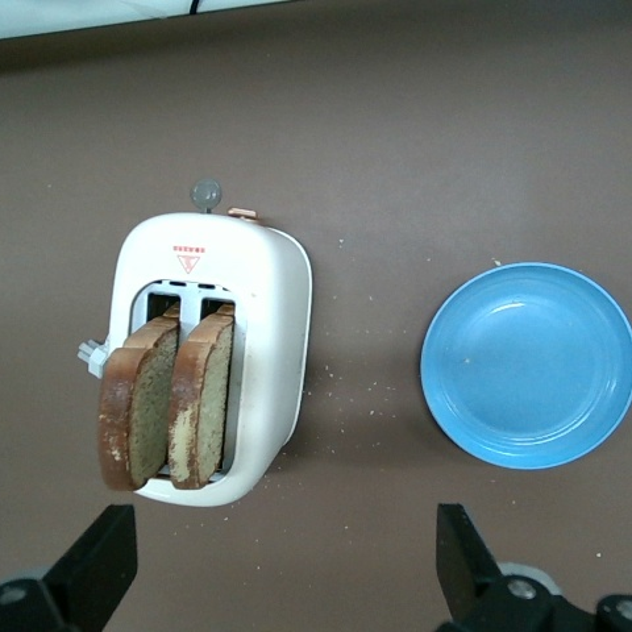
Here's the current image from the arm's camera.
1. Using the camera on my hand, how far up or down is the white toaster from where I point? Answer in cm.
2.7 cm up
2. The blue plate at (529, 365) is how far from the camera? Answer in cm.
49.5 cm
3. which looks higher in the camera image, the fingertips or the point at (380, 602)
the fingertips
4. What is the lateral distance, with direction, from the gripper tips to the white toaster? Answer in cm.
2.3 cm left
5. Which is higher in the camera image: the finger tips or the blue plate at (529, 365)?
the blue plate at (529, 365)
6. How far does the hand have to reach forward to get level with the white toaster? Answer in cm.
21.3 cm
